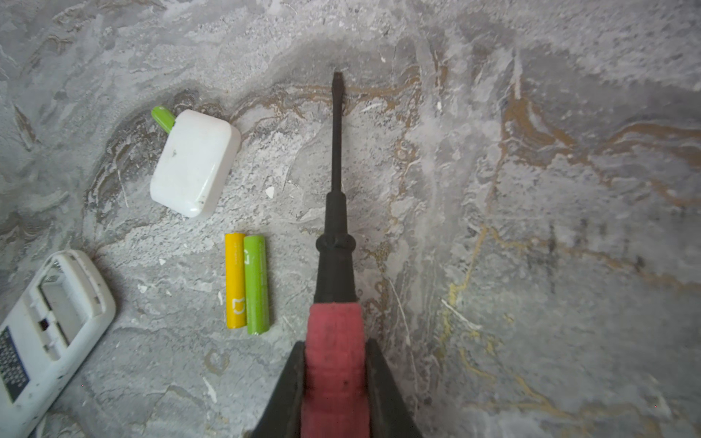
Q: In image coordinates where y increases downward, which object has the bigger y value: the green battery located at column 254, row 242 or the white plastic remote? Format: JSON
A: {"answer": "the white plastic remote"}
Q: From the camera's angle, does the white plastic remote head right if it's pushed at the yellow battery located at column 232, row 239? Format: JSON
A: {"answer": "yes"}
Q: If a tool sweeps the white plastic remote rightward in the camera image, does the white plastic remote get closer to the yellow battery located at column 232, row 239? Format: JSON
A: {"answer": "yes"}
